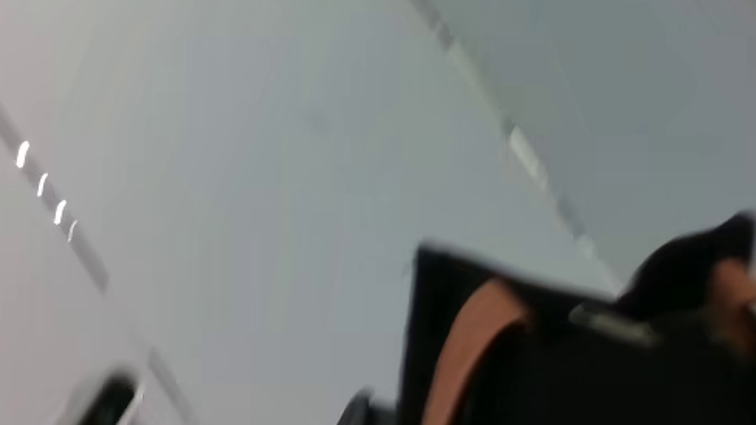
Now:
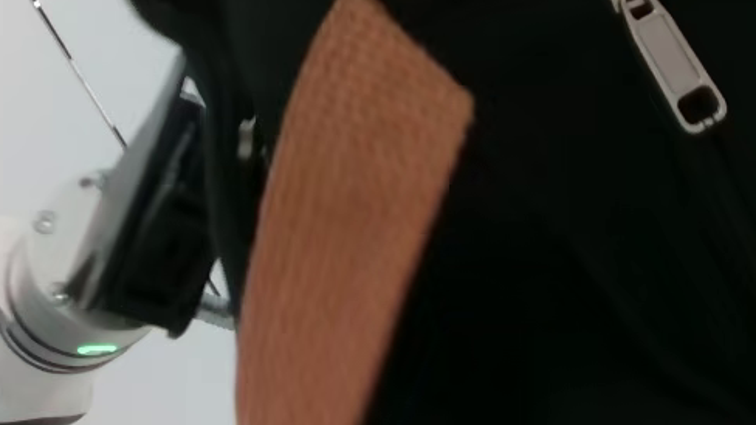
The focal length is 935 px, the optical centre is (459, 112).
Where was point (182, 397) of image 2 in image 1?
out of view
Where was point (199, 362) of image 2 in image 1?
out of view
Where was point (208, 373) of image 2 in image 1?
out of view
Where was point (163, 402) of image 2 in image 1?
out of view
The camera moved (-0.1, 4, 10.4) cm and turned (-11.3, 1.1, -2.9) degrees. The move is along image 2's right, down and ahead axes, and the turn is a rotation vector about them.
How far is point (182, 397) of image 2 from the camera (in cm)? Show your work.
Same point in image 1: out of view, so can't triangulate
Estimated depth ≈ 75.5 cm
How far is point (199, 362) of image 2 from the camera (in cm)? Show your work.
Same point in image 1: out of view, so can't triangulate
Estimated depth ≈ 75.9 cm
